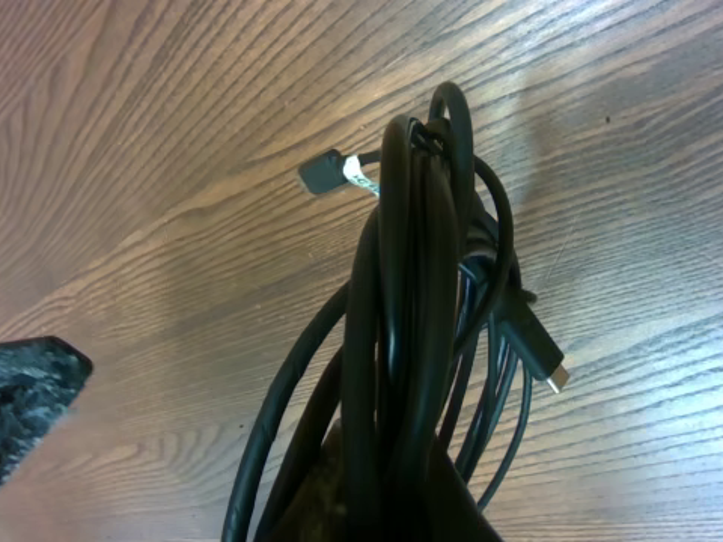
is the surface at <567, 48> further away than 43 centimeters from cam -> No
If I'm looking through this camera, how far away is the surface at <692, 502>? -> 24.8 centimeters
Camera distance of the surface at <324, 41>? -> 24.6 centimeters
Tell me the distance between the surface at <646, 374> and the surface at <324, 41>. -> 23.2 centimeters
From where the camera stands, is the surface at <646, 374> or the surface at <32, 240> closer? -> The surface at <646, 374>
